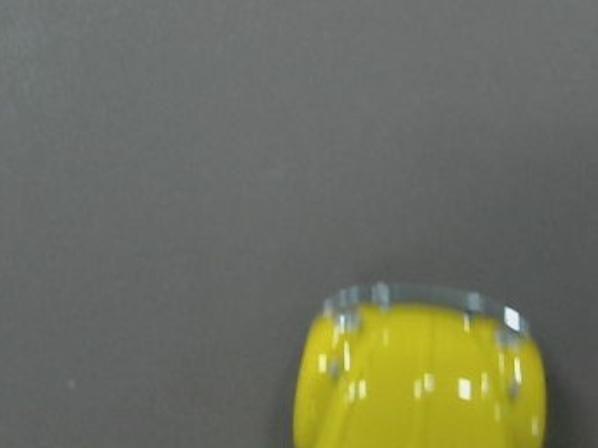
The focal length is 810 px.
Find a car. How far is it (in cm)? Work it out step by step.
Location: (419, 395)
Edges: (292, 426), (544, 444)
Size in pixels = sqrt((544 - 292)^2 + (444 - 426)^2) = 253 px
Actual size: about 4.9 cm
Depth = focal length * actual size / size in pixels = 810 * 4.9 / 253 = 15.7 cm
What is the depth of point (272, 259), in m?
0.19
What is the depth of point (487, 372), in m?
0.16
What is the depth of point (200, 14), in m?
0.20
